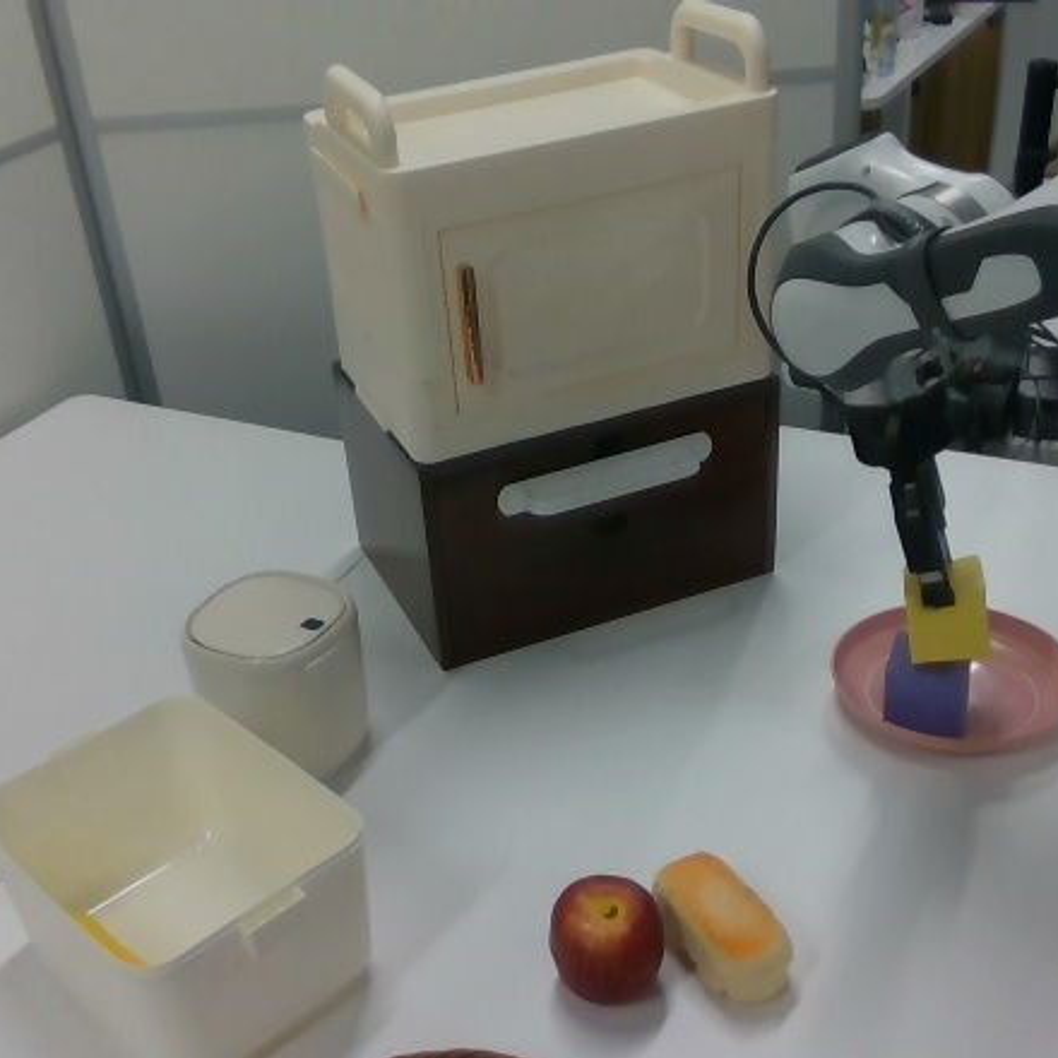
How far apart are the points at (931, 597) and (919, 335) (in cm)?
31.3
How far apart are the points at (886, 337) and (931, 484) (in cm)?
24.3
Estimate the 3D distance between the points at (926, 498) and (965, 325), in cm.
26.9
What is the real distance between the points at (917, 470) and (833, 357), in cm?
19.4
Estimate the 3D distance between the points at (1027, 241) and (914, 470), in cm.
31.7
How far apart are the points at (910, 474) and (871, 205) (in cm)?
20.5
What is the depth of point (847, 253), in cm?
90.5
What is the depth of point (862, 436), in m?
1.091
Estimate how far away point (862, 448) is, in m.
1.098
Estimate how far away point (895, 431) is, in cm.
107.2
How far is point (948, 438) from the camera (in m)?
1.084
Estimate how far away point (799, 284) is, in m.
0.924
